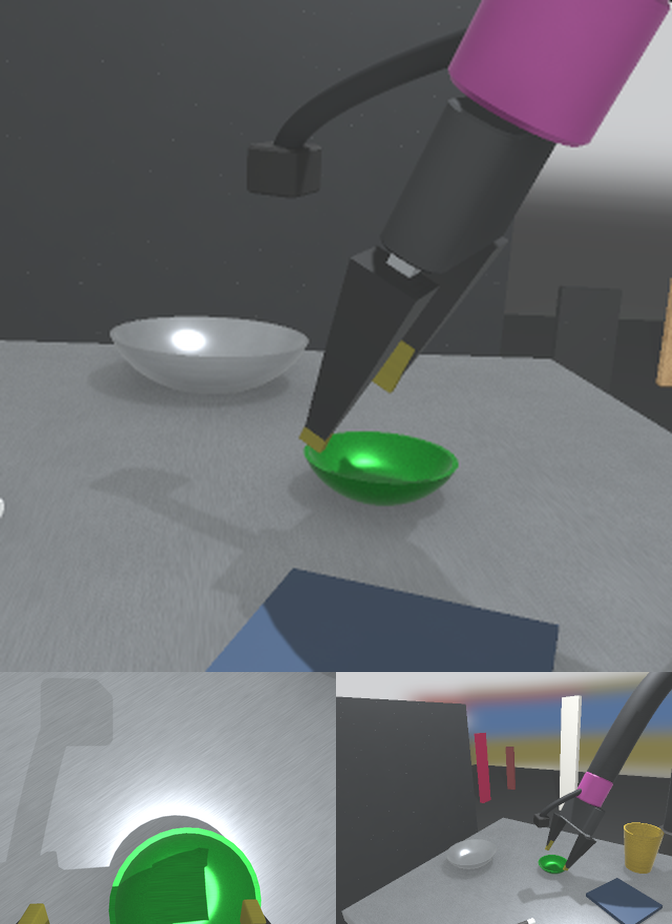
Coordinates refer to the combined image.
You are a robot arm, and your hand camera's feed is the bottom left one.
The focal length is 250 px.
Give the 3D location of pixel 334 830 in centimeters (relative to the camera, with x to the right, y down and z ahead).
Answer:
(11.1, 2.2, 16.6)

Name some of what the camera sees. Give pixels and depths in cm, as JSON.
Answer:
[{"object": "bowl", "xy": [183, 880], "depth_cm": 14.9}]

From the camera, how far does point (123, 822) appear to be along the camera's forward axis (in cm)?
15.0

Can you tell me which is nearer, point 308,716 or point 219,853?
point 219,853

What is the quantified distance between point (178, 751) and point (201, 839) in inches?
2.22

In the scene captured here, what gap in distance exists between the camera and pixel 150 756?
0.502ft

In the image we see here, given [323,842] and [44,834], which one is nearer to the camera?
[44,834]

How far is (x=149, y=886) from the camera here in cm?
14.6

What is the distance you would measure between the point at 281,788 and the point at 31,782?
154 mm

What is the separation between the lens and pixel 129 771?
151mm

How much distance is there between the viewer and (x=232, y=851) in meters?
0.137

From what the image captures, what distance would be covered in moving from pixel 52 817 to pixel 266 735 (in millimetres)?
143

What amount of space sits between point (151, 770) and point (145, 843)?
4.6cm

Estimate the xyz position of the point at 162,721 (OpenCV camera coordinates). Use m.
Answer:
(-0.004, -0.048, 0.155)

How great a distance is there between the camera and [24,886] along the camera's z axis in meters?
0.142

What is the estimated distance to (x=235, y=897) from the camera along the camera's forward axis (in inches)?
5.75

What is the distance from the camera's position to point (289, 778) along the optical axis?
16.4 centimetres
